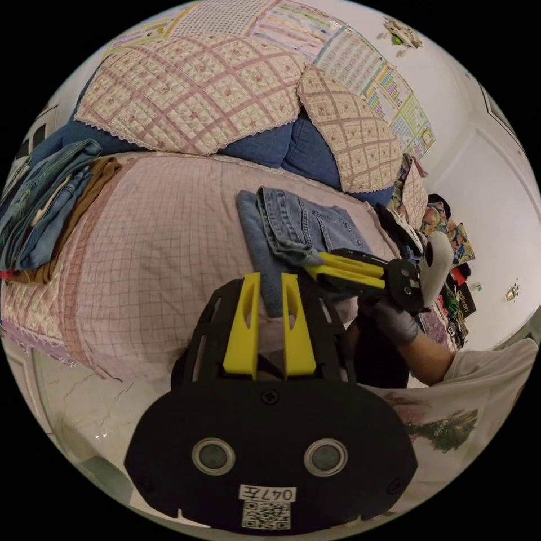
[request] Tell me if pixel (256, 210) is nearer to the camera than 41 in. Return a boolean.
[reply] True
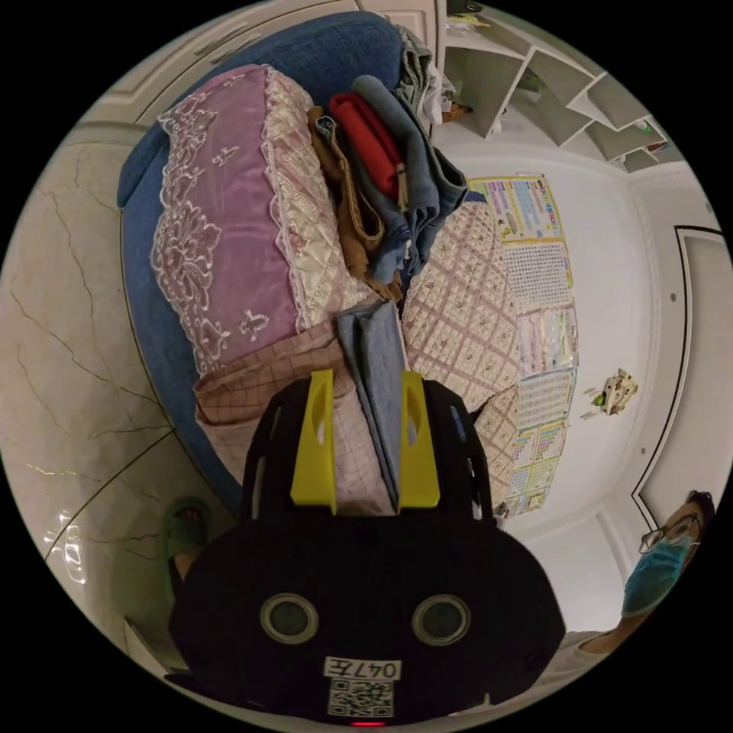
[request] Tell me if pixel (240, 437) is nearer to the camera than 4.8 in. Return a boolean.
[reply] False
